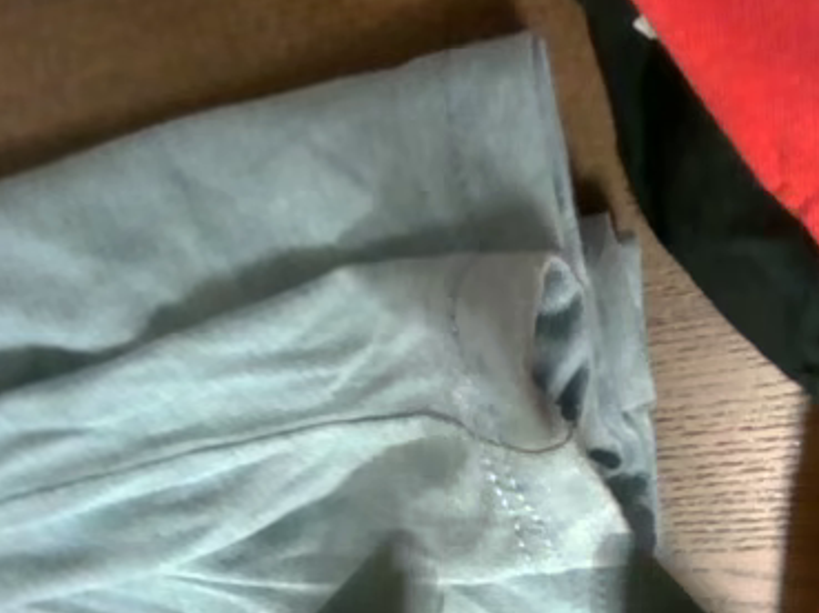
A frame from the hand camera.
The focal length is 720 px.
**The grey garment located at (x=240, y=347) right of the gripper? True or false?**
False

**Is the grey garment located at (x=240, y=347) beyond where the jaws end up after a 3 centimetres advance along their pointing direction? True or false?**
True

